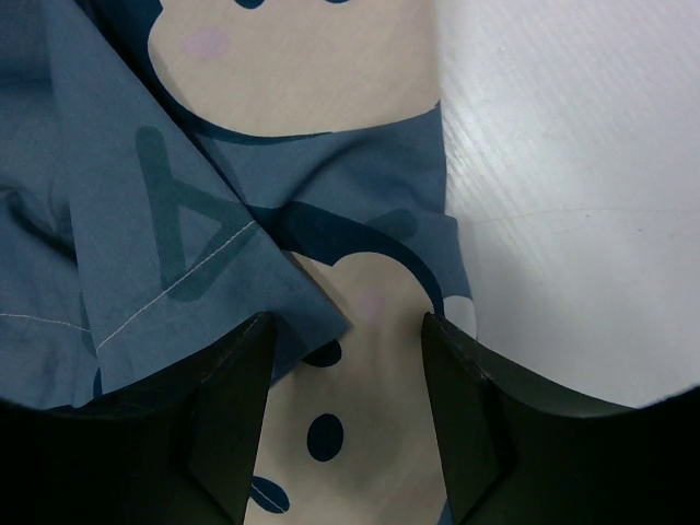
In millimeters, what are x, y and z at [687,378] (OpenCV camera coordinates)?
(113, 39, 141)

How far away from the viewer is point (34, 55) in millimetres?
160

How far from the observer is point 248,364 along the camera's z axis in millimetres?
112

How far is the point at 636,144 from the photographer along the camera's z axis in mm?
138

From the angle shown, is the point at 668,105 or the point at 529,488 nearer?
the point at 529,488

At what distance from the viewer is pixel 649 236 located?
0.458 feet

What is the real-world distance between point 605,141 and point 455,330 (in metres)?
0.082

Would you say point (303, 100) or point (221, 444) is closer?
point (221, 444)

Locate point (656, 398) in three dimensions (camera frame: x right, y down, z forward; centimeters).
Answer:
(10.5, 4.6, 14.3)

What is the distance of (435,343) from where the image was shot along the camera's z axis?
0.123 metres

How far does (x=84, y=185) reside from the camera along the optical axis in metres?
0.147

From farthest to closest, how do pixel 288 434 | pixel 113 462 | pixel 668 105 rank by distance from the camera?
pixel 288 434 > pixel 668 105 > pixel 113 462

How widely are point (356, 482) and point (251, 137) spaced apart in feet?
0.446

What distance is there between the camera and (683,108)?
13.4cm

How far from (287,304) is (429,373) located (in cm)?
5.4

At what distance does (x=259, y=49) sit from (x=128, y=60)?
0.151 ft

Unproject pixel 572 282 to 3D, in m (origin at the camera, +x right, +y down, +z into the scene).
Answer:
(0.077, 0.007, 0.146)

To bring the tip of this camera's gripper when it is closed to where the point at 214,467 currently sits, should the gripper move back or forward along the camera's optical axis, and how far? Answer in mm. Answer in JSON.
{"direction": "back", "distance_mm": 63}

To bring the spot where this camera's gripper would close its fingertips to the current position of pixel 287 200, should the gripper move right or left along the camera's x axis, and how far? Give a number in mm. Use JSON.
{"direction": "left", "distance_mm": 20}

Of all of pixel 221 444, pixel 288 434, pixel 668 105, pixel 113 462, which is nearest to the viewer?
pixel 113 462

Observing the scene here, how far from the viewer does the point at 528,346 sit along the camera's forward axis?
5.93 inches

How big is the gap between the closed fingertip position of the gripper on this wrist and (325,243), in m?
0.028

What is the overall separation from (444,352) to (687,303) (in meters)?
0.091

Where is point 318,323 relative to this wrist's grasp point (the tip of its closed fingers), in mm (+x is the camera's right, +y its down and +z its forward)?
(-10, 1, 4)

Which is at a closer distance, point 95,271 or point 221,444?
point 221,444

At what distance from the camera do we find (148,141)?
0.473 feet
